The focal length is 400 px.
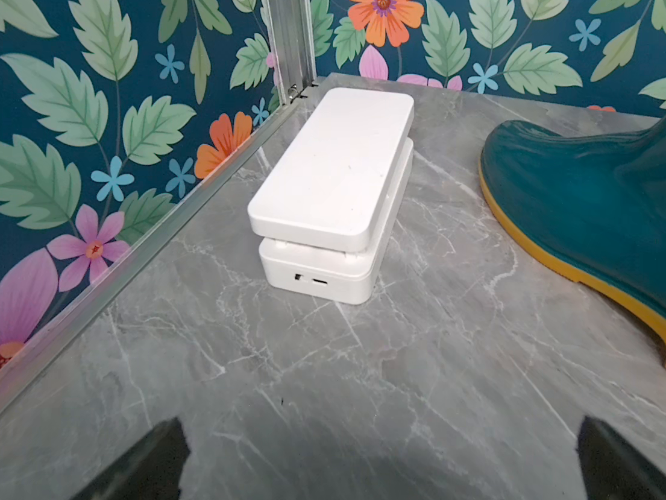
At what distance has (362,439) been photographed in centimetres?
19.1

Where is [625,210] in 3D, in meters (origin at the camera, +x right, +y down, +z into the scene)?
(0.152, -0.019, 0.189)

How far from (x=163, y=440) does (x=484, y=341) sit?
0.166 meters

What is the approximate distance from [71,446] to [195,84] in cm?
27.9

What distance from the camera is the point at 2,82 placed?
0.253 metres

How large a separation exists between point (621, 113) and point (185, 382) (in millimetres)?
433

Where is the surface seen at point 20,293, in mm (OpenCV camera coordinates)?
(-195, 24, 291)

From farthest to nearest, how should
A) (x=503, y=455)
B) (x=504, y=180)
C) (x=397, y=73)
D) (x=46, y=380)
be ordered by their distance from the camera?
(x=397, y=73) > (x=504, y=180) > (x=46, y=380) > (x=503, y=455)

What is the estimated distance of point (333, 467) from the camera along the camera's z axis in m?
0.185

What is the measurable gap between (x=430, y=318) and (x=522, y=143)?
139mm

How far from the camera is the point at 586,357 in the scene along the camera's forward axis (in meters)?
0.199

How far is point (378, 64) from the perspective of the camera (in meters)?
0.454

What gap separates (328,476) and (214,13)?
0.369m

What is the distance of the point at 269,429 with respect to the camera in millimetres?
201

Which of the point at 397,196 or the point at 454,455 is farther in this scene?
the point at 397,196

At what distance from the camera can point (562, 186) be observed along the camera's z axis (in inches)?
8.74

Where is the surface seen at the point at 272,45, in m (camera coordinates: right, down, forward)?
(-0.067, -0.220, 0.459)

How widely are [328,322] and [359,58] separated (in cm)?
33.7

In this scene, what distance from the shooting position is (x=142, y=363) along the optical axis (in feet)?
0.773

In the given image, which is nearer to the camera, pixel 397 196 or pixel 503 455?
pixel 503 455

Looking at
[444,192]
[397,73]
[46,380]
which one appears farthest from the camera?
[397,73]

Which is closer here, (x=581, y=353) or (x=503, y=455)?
(x=503, y=455)

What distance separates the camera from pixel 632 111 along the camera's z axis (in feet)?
1.182
